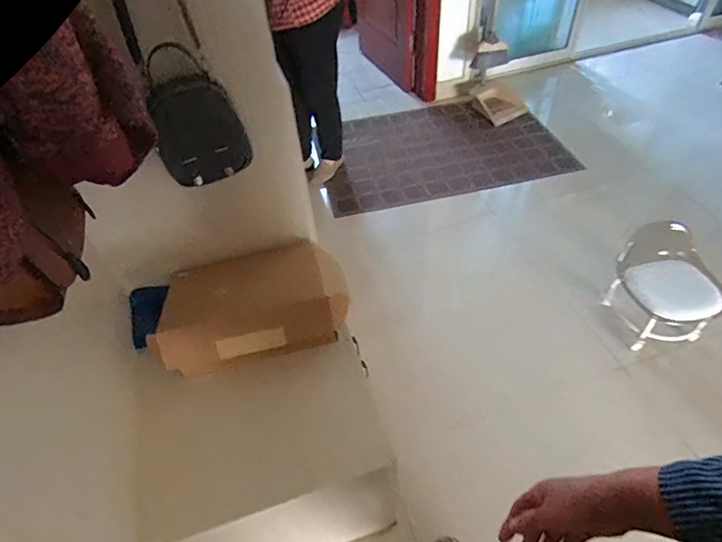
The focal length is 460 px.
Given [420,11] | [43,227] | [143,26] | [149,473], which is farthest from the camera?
[420,11]

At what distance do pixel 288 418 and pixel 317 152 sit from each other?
4.597 feet

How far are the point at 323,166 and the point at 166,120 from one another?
4.659ft

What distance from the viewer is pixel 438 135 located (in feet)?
7.66

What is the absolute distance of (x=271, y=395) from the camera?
107.5 cm

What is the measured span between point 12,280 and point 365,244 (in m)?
1.69

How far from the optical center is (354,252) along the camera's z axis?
7.136 feet

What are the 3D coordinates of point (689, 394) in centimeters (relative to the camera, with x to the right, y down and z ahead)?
(106.8, 40.2, 150.9)

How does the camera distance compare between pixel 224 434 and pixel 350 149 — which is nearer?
pixel 224 434

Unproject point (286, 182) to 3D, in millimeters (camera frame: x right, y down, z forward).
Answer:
(-177, -210, 1104)

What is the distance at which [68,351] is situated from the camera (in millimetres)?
1028

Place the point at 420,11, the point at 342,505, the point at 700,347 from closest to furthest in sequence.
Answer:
1. the point at 342,505
2. the point at 700,347
3. the point at 420,11

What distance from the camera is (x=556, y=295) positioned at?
191.6 cm

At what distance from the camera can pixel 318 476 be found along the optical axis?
1065mm

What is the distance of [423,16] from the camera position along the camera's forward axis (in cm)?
243.2

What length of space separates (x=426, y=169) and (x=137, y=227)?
4.715 feet

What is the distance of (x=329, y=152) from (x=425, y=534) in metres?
1.62

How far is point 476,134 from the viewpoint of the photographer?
7.484 feet

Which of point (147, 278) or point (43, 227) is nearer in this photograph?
point (43, 227)

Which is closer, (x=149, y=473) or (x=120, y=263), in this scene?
(x=149, y=473)

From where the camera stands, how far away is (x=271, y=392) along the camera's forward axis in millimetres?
1077

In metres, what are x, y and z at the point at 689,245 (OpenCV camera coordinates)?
(1.013, -0.078, 1.430)

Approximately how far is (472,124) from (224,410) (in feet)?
6.26
